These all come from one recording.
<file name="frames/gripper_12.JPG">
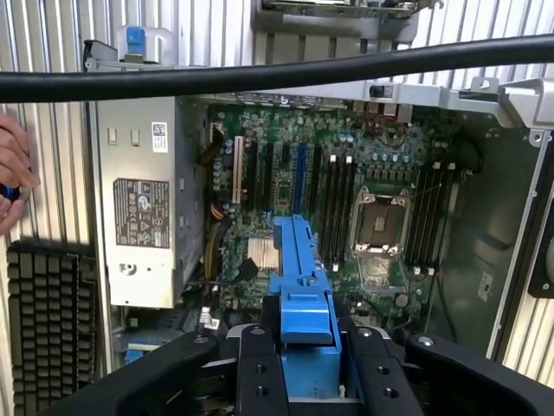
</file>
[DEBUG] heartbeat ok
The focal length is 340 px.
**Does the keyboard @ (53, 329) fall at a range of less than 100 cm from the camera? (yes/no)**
Yes

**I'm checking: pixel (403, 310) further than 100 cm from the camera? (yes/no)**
No

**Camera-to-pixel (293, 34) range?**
42.5 cm

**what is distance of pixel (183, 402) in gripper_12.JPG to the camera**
9.7 cm

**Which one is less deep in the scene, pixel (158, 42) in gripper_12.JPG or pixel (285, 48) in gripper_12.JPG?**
Pixel (158, 42) in gripper_12.JPG

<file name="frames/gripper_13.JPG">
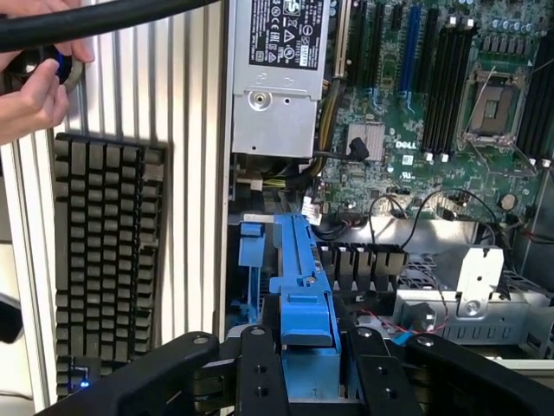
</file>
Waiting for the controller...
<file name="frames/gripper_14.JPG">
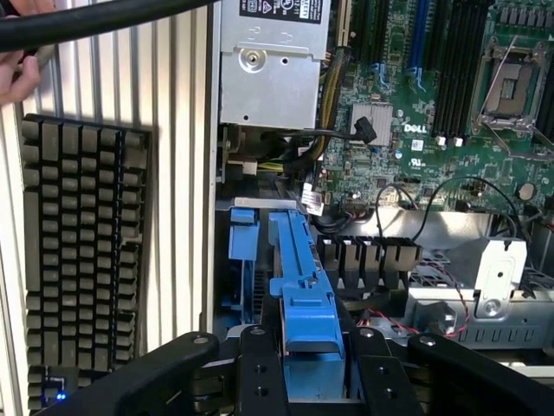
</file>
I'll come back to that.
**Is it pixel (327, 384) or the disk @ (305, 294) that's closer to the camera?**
Pixel (327, 384)

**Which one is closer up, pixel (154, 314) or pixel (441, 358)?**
Pixel (441, 358)

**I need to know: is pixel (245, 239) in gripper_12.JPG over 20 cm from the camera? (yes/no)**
Yes

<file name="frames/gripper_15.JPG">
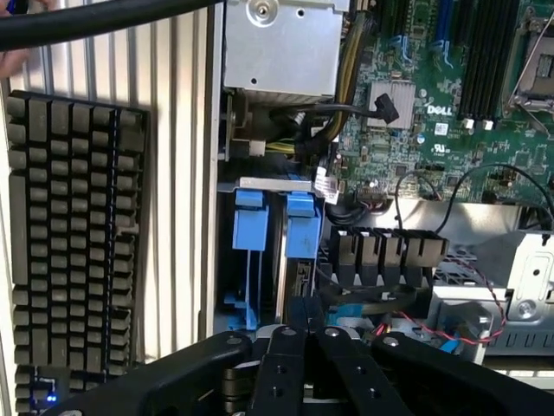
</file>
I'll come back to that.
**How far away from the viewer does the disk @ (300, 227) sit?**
21.9 cm

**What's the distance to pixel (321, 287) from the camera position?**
29.0 cm

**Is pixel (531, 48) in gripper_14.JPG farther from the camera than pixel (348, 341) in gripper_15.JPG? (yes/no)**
Yes

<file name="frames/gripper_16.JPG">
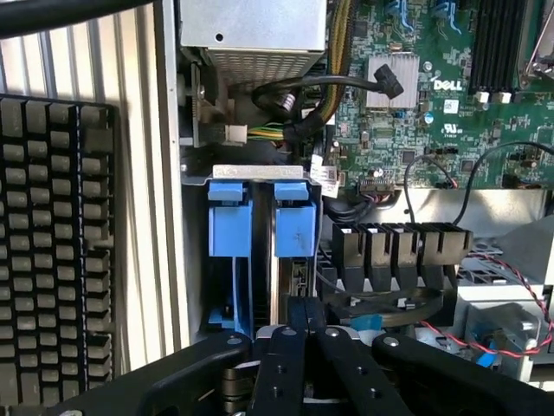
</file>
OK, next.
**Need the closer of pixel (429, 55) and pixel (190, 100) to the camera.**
Pixel (190, 100)

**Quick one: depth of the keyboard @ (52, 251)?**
29.5 cm

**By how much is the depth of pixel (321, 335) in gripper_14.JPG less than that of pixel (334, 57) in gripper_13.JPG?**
27.4 cm

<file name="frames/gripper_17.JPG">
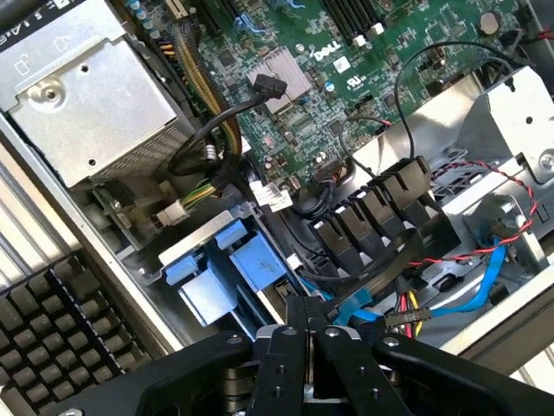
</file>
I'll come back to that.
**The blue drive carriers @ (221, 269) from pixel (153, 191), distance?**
9.5 cm

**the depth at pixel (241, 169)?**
26.8 cm

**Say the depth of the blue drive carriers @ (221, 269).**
20.2 cm

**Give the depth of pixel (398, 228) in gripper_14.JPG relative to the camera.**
42.3 cm

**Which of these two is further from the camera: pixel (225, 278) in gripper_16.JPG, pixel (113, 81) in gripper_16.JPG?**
Pixel (113, 81) in gripper_16.JPG

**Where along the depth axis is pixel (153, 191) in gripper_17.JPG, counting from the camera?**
25.7 cm

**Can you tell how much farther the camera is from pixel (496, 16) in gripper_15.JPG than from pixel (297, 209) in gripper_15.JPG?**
11.5 cm

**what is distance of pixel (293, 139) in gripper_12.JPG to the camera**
44.3 cm

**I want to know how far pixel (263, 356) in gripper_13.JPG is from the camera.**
9.2 cm

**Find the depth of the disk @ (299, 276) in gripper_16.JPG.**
18.7 cm

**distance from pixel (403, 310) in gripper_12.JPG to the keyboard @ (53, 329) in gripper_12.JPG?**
51.9 cm

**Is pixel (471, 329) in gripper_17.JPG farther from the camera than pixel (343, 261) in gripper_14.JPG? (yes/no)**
No

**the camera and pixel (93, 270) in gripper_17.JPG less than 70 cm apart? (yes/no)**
Yes

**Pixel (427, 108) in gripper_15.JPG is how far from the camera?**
34.5 cm

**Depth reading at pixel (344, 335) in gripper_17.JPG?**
10.8 cm

